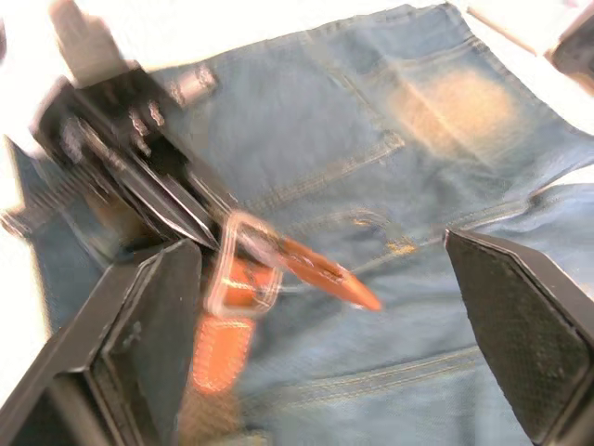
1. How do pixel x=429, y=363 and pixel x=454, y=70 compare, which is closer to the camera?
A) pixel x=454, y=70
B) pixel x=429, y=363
B
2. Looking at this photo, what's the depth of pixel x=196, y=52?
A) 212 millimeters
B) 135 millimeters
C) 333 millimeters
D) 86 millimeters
C
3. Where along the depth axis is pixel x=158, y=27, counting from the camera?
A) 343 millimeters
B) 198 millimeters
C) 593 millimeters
A
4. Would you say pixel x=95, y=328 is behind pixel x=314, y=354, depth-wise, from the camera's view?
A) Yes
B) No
B
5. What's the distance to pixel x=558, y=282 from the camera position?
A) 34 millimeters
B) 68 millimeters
B
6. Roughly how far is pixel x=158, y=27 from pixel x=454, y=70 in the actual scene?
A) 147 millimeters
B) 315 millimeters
B
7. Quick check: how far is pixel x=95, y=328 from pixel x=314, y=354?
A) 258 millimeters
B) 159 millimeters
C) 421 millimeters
B
